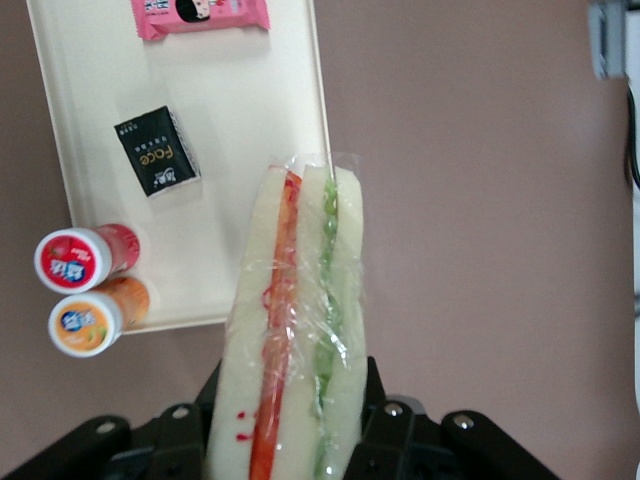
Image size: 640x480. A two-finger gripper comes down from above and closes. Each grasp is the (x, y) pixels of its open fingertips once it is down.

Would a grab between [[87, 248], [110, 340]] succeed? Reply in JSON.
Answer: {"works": false, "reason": "too_narrow"}

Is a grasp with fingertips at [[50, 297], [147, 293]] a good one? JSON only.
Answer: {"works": true}

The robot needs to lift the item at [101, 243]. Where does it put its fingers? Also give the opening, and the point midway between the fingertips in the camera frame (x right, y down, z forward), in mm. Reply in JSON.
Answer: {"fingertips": [[47, 296], [140, 281]], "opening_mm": 86, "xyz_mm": [-210, 44, 348]}

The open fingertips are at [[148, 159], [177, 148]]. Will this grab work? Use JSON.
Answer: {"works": false, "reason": "too_narrow"}

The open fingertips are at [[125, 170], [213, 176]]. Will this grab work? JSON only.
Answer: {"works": true}

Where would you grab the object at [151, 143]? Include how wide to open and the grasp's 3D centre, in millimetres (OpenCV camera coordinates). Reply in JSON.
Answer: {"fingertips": [[128, 168], [197, 139]], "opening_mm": 75, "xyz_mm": [-160, -86, 381]}

